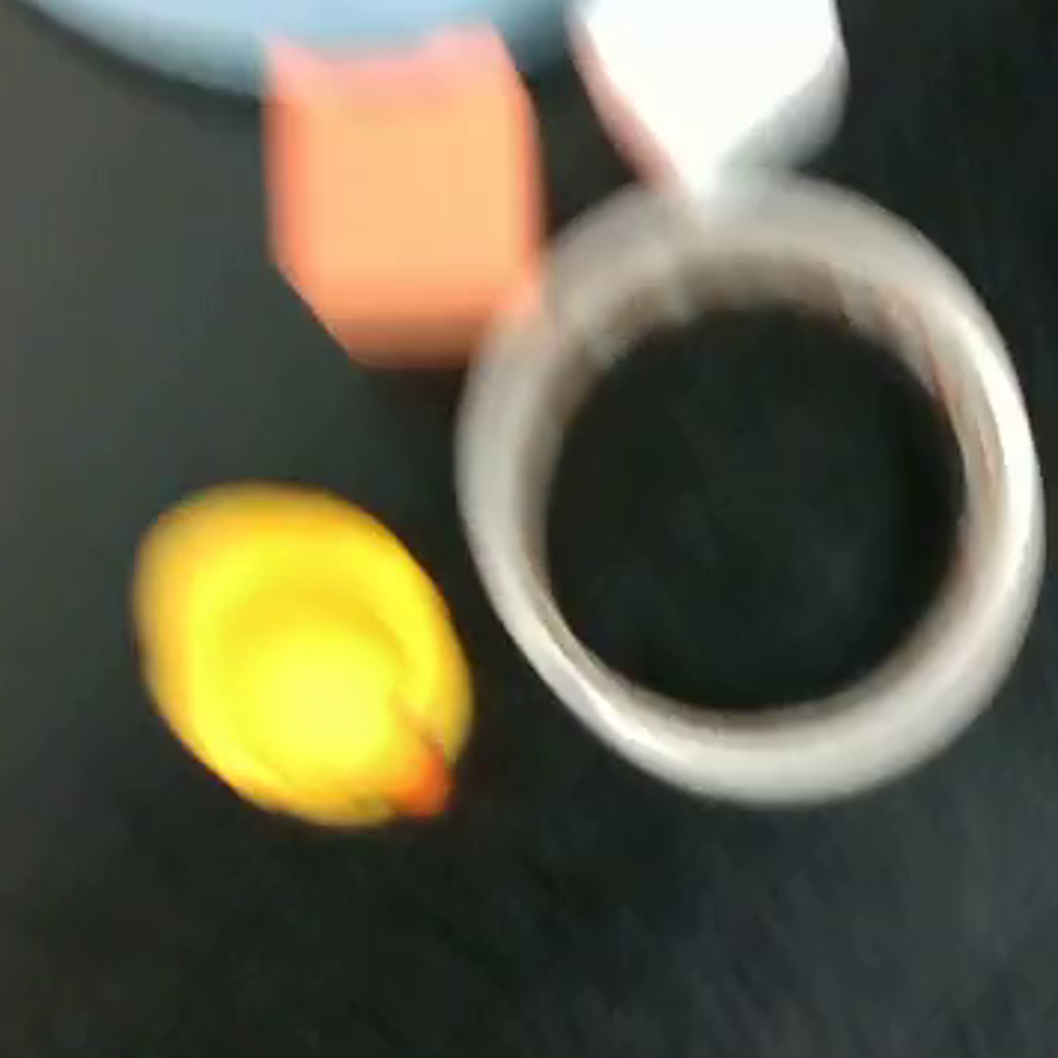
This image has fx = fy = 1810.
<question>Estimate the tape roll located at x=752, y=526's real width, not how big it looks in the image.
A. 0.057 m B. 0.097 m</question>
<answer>B</answer>
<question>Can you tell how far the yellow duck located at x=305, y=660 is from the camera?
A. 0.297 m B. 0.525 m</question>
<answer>A</answer>
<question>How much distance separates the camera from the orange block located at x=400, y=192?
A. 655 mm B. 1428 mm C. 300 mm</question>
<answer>C</answer>
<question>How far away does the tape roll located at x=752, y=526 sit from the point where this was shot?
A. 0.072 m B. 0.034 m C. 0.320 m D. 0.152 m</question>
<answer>C</answer>
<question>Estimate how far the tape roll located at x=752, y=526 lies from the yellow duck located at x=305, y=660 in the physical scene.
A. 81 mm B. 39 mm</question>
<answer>A</answer>
